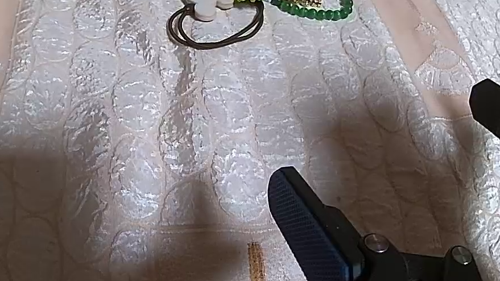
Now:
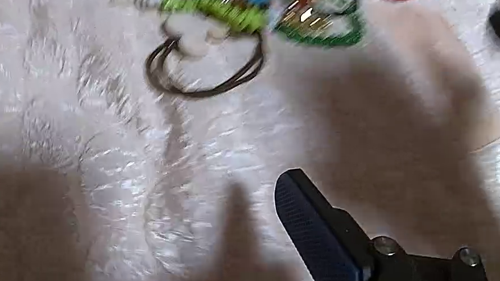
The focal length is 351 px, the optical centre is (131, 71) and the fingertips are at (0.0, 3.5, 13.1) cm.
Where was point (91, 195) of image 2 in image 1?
[120, 112]
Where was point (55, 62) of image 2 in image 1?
[98, 19]
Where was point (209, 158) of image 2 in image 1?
[208, 91]
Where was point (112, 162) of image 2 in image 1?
[137, 90]
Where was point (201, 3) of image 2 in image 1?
out of view
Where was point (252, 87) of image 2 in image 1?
[249, 44]
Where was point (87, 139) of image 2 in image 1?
[120, 74]
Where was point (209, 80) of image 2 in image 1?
[215, 37]
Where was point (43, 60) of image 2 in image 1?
[88, 18]
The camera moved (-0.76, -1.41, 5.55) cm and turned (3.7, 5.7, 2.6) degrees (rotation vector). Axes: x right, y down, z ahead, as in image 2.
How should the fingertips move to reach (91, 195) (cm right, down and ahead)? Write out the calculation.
In image 1: (120, 112)
Lens distortion: too large to triangulate
Estimated depth ≈ 13.6 cm
Right of the camera ≈ -1.6 cm
Down from the camera ≈ 5.0 cm
Offset = (right, down, depth) - fingertips = (-1.6, 5.0, 13.6) - (0.0, 3.5, 13.1) = (-1.6, 1.5, 0.5) cm
Between the fingers? maybe
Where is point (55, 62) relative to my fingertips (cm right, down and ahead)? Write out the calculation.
In image 1: (98, 19)
Lens distortion: small
Without the rotation = (98, 19) rotated by (-3.7, -5.7, -2.6) degrees = (61, 44)
Parallax in y = 44 - 62 = -18 px
Pixels from centre = 44 - 71 = -27 px
Depth = (focal length * move down - pixels from centre * move ahead) / parallax = (351 * (-1.41) - (-27) * 5.55) / (-18) = (-494.91 - (-149.85)) / (-18) = -345.06 / (-18) = 19.2 cm
Right of the camera = (x - centre x) * depth / focal length = (55 - 131) * 19.2 / 351 = -4.2 cm
Down from the camera = (y - centre y) * depth / focal length = (62 - 71) * 19.2 / 351 = -0.5 cm
Offset = (right, down, depth) - fingertips = (-4.2, -0.5, 19.2) - (0.0, 3.5, 13.1) = (-4.2, -4.0, 6.1) cm
Between the fingers? no
